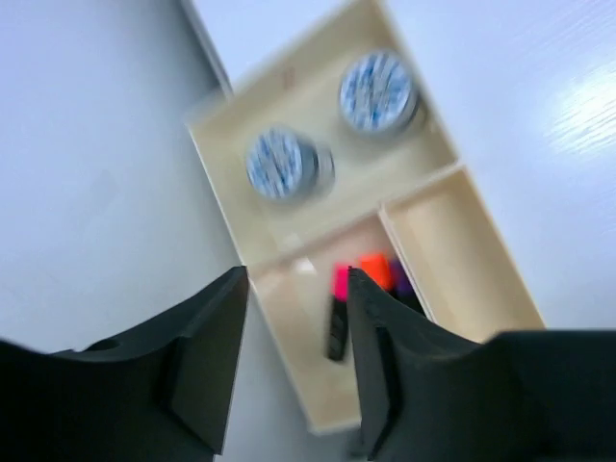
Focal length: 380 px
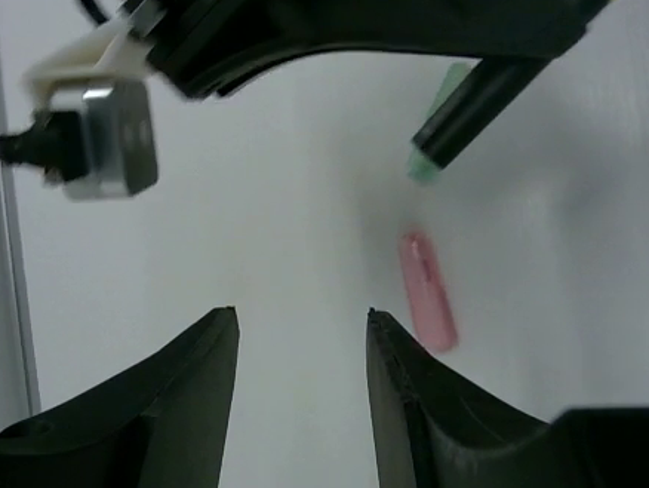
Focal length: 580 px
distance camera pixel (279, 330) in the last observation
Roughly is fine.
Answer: Approx. 48 cm
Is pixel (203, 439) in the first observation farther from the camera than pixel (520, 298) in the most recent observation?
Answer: No
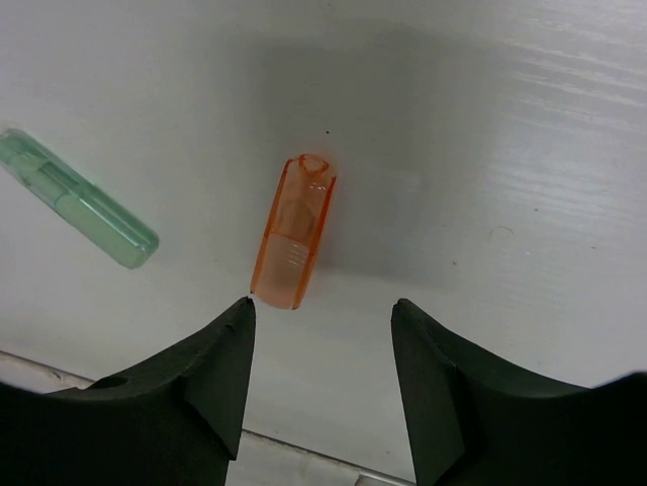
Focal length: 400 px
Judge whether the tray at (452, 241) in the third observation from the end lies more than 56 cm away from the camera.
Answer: No
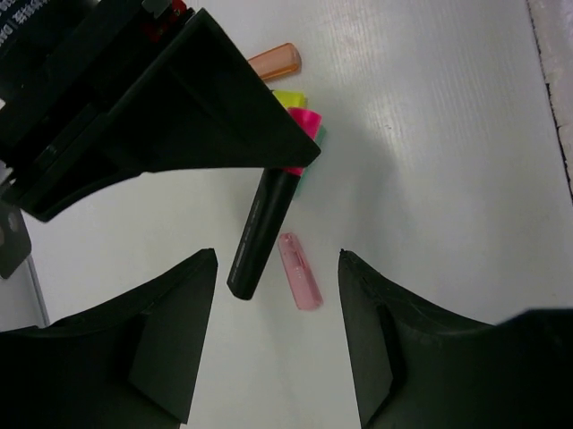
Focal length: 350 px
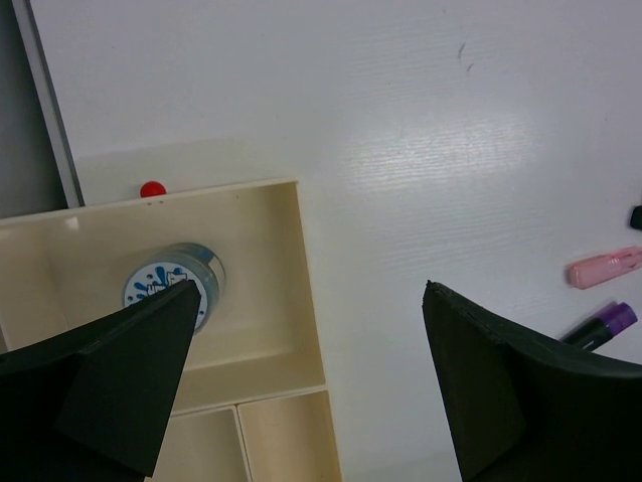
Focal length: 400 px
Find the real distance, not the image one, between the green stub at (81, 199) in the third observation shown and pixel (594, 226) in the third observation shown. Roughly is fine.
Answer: Approx. 22 cm
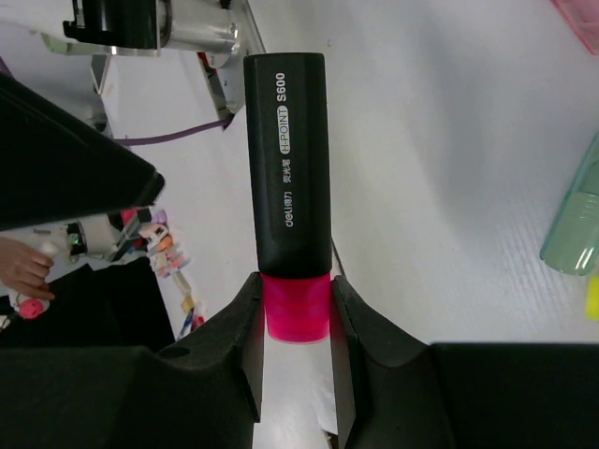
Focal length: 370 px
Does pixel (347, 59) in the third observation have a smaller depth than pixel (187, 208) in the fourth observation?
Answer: Yes
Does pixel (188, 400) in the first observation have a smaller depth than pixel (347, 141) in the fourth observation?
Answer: Yes
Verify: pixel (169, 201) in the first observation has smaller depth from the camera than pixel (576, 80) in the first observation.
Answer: No
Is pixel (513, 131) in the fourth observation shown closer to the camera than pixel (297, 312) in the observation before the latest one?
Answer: Yes
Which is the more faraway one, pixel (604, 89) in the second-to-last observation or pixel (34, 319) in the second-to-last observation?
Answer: Pixel (604, 89) in the second-to-last observation
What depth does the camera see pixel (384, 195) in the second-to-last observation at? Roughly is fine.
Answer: Approx. 37 cm
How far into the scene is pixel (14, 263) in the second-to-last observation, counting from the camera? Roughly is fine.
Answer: Approx. 29 cm
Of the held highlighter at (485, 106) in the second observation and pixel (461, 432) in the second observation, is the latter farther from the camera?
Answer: No
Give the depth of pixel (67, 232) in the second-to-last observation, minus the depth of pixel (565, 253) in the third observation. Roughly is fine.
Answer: 18 cm
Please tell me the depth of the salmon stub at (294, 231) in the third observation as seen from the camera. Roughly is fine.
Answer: Approx. 17 cm
